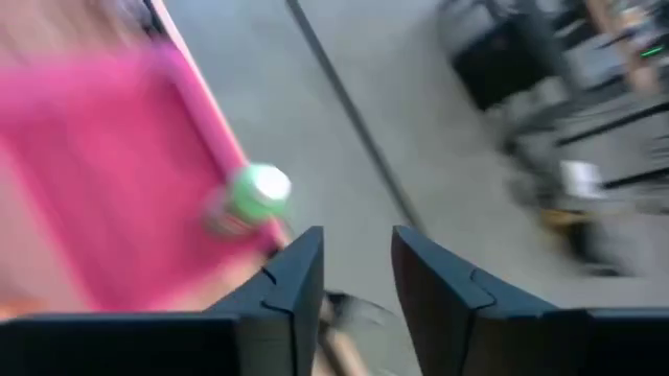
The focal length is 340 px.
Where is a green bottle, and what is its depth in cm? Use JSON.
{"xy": [252, 202], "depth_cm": 30.1}
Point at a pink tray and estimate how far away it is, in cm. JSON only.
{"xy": [121, 150], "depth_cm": 38.3}
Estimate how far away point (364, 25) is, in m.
2.084
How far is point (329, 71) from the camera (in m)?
1.805
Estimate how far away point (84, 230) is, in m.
0.344
